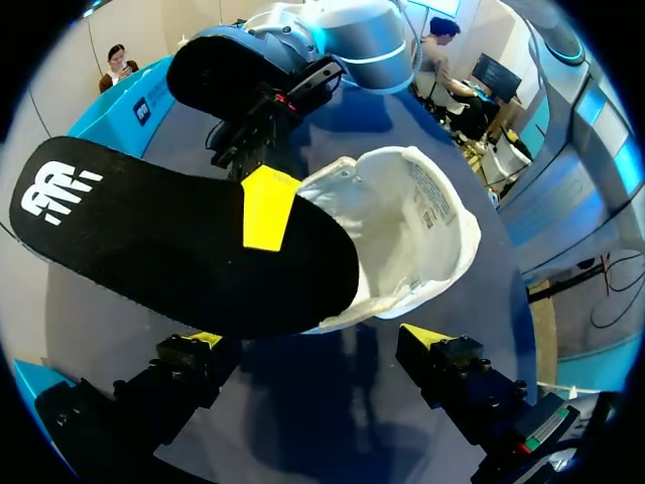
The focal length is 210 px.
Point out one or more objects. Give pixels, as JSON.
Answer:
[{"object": "shoe", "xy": [413, 227]}]

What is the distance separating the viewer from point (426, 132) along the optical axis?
352mm

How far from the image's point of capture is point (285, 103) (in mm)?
111

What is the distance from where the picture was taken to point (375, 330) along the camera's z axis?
199 millimetres

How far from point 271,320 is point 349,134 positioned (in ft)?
1.056

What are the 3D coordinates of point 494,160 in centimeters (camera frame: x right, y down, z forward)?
(151.0, -75.0, 127.9)

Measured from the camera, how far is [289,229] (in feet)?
0.381

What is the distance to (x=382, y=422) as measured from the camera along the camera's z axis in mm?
157

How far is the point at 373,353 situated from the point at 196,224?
0.191 m

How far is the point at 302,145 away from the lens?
0.980 ft

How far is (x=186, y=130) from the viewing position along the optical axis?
1.029 ft

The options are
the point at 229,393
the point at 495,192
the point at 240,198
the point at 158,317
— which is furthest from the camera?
the point at 495,192

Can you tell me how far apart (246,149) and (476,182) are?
0.391 metres

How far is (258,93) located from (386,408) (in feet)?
0.954

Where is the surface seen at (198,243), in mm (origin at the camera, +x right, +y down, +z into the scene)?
(-52, -1, 79)

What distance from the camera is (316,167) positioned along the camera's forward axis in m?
0.280

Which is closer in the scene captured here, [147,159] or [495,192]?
[147,159]

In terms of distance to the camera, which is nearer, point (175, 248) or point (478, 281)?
point (175, 248)
